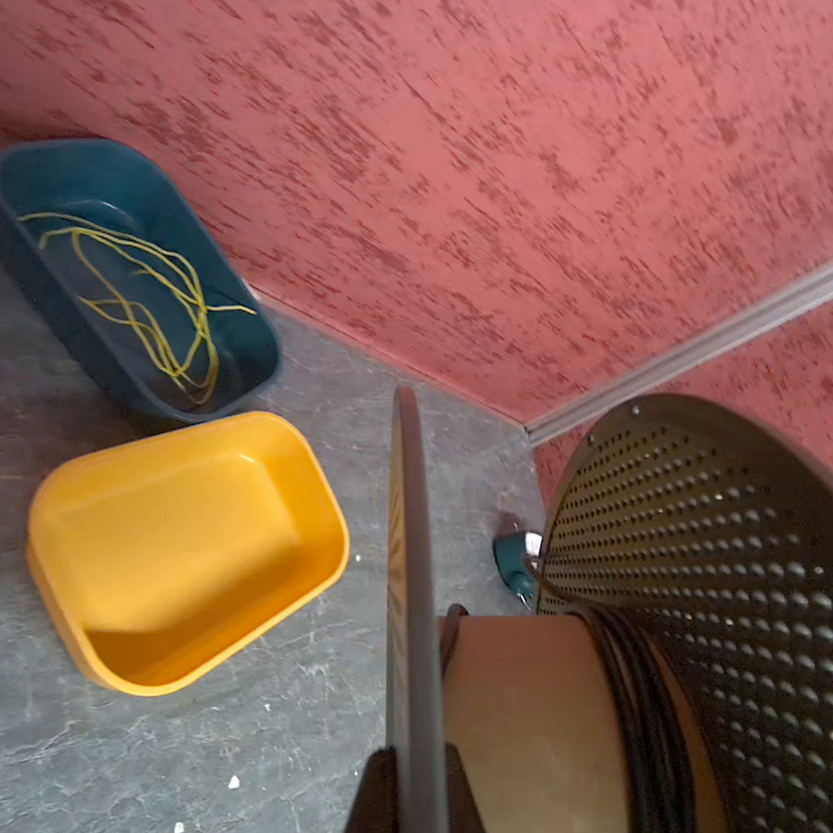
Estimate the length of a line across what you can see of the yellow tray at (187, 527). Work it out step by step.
Actual size ≈ 24.7 cm
Opposite edges: (48, 610), (326, 481)
Size in the image = √((326 − 48)² + (610 − 481)²) = 306 px
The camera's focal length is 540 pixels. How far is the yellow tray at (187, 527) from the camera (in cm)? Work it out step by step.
Depth = focal length × actual size ÷ size in the image = 540 × 24.7 ÷ 306 = 43.6 cm
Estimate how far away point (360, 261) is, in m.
0.639
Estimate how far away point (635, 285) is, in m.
0.740
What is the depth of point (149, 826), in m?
0.380
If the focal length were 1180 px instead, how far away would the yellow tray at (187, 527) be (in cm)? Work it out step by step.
Depth = focal length × actual size ÷ size in the image = 1180 × 24.7 ÷ 306 = 95.2 cm
